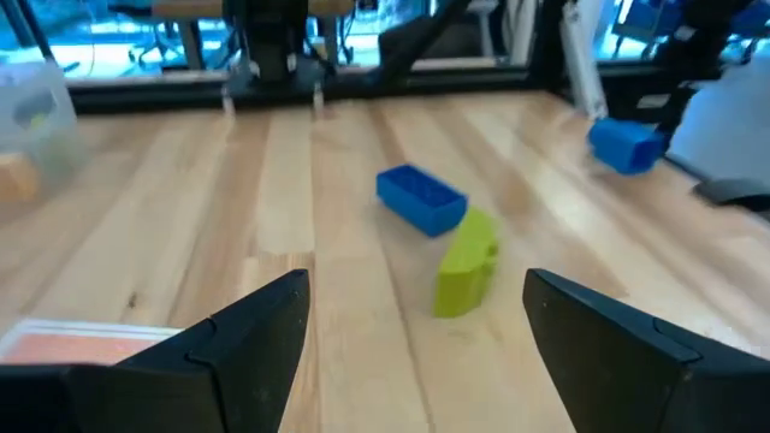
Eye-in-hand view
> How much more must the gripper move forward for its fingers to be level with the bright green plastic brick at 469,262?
about 8.1 centimetres
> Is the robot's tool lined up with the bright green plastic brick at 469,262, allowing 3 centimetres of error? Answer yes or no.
no
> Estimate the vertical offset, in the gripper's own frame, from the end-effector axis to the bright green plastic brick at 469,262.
down by 3.2 centimetres
